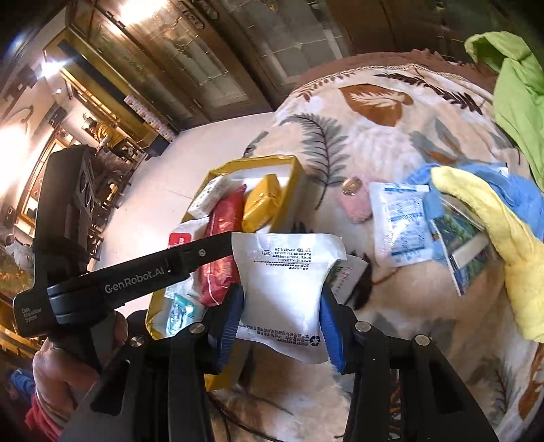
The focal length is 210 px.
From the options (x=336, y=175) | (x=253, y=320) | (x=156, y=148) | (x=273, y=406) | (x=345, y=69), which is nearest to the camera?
(x=253, y=320)

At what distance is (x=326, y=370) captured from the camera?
0.549 feet

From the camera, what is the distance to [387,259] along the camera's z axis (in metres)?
0.18

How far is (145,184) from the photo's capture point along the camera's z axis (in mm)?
1990

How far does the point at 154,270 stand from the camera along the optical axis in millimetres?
88

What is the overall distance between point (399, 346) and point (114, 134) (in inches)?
142.56

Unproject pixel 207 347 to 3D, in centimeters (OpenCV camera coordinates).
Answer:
(-2.7, 4.5, 7.2)

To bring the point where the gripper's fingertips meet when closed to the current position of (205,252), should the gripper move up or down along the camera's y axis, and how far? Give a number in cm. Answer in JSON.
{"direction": "up", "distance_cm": 2.5}

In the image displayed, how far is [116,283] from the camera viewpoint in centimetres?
7.3

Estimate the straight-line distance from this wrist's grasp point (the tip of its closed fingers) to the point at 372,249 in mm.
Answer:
121

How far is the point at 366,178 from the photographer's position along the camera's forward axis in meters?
0.21

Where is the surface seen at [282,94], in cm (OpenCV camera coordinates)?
(3.9, -88.3, 111.2)

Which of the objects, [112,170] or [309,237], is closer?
[309,237]

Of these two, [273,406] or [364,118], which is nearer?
[273,406]

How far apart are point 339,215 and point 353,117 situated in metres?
0.17

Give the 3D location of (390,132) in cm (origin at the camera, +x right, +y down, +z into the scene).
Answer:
(15.8, -14.2, 23.6)

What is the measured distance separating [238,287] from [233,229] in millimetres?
157

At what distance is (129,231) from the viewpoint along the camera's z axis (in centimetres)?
168.0

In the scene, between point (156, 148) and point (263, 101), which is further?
point (156, 148)

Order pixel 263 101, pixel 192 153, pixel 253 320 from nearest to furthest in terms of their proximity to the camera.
1. pixel 253 320
2. pixel 263 101
3. pixel 192 153

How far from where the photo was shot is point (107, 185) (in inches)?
90.39

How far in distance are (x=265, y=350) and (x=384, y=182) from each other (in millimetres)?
233

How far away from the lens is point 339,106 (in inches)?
12.03

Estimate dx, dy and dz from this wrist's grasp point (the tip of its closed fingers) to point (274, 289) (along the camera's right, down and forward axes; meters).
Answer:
(-0.002, -0.004, -0.008)

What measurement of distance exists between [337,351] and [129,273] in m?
0.10

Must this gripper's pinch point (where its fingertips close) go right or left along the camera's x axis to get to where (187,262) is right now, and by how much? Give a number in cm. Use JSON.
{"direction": "left", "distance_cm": 5.1}

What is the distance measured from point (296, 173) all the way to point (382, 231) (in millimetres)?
121
